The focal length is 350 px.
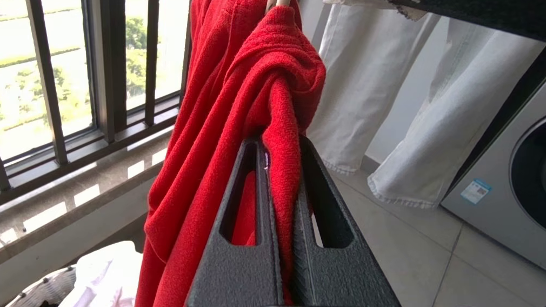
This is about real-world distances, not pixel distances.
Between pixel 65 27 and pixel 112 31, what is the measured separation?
9.5 centimetres

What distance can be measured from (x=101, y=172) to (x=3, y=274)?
30.3 centimetres

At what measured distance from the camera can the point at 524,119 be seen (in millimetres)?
1166

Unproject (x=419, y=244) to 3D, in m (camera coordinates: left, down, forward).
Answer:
(-0.545, 0.341, 1.354)

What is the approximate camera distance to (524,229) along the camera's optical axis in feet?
4.350

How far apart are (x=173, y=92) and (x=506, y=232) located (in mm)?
1310

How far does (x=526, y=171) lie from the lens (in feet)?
4.037

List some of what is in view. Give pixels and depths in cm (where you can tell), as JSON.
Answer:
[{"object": "washing machine", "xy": [536, 173], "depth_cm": 121.6}, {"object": "garment", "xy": [222, 120]}, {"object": "laundry basket", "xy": [33, 300], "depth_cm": 57.3}]

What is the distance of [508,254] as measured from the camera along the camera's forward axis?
55.42 inches

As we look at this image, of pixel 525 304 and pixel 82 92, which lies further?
pixel 525 304

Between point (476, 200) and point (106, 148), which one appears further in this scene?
point (476, 200)

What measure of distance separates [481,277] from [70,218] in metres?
1.342

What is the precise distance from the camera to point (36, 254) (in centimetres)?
75.2

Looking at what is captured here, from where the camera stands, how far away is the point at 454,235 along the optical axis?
1.427m

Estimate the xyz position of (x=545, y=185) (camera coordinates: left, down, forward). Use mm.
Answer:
(-897, 105, 1227)

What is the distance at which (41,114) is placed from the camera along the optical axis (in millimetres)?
754

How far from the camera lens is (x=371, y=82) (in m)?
0.821
